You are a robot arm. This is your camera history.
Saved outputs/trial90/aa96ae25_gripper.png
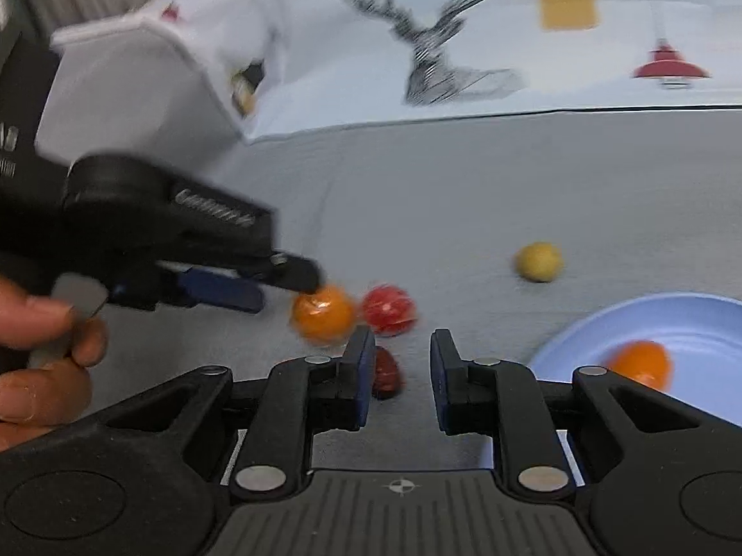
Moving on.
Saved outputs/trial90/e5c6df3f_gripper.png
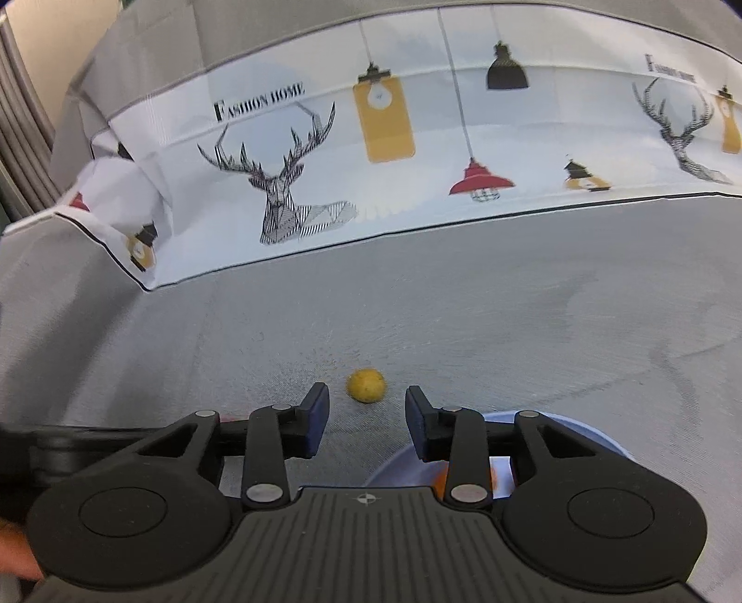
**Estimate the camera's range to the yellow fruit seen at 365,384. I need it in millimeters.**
244

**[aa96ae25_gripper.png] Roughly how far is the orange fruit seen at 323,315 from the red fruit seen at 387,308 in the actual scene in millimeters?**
39

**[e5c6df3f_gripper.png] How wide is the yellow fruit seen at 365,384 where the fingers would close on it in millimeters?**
32

